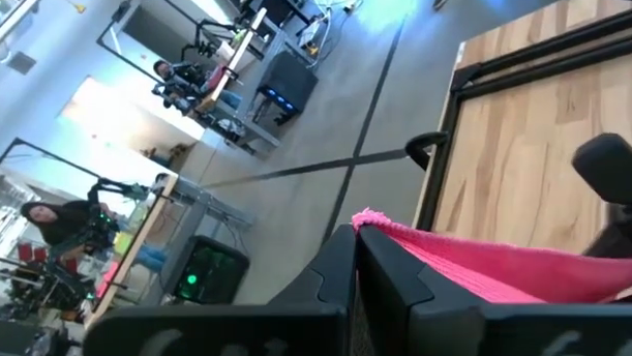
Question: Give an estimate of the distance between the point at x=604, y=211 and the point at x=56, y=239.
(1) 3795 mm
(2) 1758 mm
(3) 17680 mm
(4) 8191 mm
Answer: (1)

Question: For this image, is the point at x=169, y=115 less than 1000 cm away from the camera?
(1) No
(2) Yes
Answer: (2)

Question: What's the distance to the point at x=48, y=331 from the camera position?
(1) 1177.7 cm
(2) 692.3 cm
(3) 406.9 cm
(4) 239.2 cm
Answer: (4)

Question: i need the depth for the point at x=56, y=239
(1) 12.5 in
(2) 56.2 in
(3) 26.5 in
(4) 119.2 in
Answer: (4)

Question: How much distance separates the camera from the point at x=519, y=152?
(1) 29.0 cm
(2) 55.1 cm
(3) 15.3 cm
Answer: (2)

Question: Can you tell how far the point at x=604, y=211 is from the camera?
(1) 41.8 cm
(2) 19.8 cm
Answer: (1)

